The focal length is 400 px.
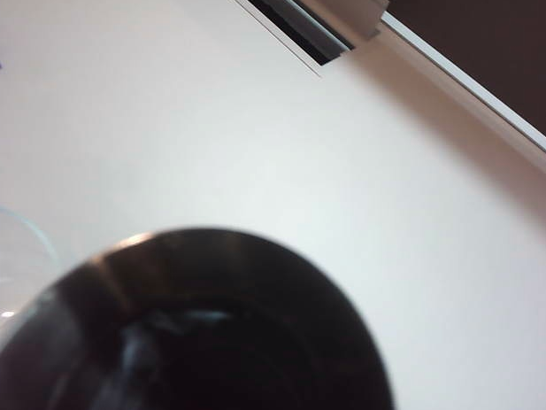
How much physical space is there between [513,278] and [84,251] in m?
0.380

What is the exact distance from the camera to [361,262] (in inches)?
14.13

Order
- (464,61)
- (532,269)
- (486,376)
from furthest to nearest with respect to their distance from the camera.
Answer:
(464,61)
(532,269)
(486,376)

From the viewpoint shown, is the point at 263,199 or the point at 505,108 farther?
the point at 505,108

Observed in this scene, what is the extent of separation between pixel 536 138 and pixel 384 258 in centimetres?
27.6

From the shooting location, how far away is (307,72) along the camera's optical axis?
47.0cm

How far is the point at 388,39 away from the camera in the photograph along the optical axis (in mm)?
529

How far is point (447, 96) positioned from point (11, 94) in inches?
18.65

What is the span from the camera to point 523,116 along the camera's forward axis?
45.9 centimetres

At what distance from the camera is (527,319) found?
1.183 ft

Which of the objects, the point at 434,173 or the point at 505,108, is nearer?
the point at 434,173

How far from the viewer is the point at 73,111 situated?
383mm

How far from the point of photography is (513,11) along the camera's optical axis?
0.406 meters

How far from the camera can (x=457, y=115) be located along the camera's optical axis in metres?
0.479

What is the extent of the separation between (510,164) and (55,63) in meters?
0.499

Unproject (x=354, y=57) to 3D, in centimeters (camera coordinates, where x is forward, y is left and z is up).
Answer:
(49.9, -10.1, 18.3)

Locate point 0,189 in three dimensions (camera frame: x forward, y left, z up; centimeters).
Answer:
(33.2, 22.3, 1.2)

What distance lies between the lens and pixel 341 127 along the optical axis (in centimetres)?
43.6

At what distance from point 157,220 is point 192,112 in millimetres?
128

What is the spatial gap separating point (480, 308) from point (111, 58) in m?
0.435

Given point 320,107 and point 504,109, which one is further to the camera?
point 504,109

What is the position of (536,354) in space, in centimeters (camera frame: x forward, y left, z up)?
(34.5, -22.6, -12.8)

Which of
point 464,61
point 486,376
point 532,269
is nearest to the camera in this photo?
point 486,376
